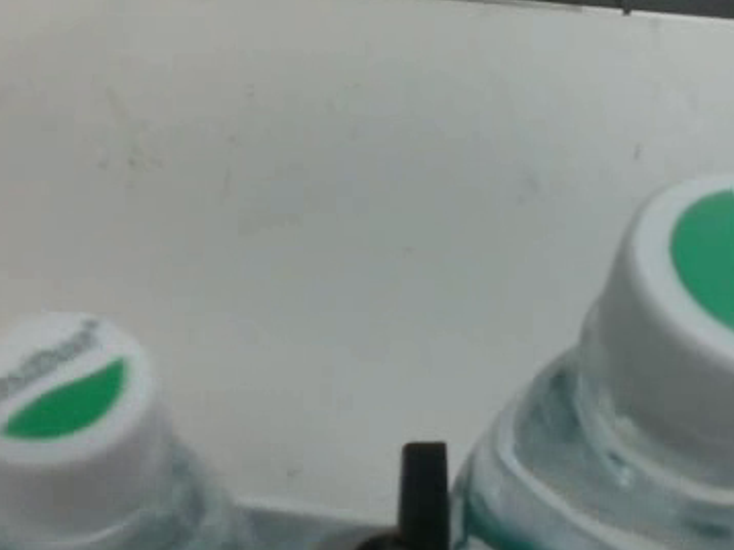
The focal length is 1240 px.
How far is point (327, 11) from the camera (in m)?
0.570
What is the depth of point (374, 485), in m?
0.396
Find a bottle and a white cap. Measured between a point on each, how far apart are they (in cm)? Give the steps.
Bottle: at (95, 509), depth ≈ 19.1 cm
White cap: at (58, 427), depth ≈ 18.2 cm
Offset across the image ≈ 1.4 cm
Depth offset = 19.1 − 18.2 = 0.9 cm
Distance = √(offset across the image² + depth offset²) = √(1.4² + 0.9²) = 1.7 cm
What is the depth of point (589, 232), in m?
0.479
